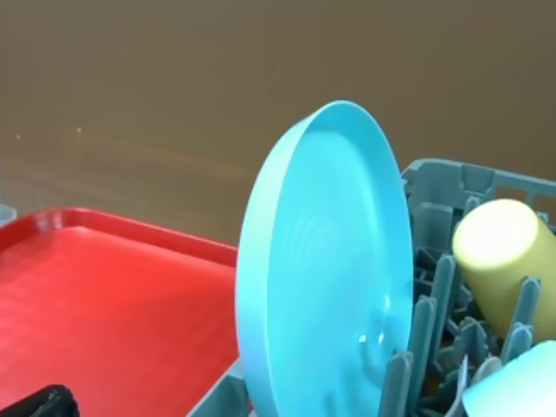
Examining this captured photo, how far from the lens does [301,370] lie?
0.274 meters

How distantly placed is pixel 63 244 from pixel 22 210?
0.318ft

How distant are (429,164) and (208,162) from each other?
338mm

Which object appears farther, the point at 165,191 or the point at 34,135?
the point at 34,135

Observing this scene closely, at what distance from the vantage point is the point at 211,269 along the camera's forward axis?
0.485 metres

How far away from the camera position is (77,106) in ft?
2.659

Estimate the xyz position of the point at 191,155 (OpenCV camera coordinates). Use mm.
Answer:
(-111, -70, 749)

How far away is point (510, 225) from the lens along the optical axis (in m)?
0.326

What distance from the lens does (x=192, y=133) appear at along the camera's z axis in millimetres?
738

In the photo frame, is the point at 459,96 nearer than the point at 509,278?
No

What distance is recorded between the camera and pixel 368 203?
33.4 centimetres

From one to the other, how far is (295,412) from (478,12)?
1.435 feet

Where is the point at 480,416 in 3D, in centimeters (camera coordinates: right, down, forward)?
(8.3, 8.5, 21.7)

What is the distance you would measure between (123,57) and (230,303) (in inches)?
17.22

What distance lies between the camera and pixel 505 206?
13.29 inches

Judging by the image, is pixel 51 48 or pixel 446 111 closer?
pixel 446 111

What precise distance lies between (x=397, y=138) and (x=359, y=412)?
372 millimetres

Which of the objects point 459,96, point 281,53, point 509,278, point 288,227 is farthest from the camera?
point 281,53

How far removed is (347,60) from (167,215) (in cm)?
25.6

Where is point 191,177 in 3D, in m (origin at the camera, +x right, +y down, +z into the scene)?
(-0.100, -0.036, 0.677)

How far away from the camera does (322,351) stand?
0.960ft

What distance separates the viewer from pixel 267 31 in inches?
25.08

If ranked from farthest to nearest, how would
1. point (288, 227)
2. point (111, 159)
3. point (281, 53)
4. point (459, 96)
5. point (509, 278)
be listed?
point (111, 159) > point (281, 53) > point (459, 96) > point (509, 278) > point (288, 227)
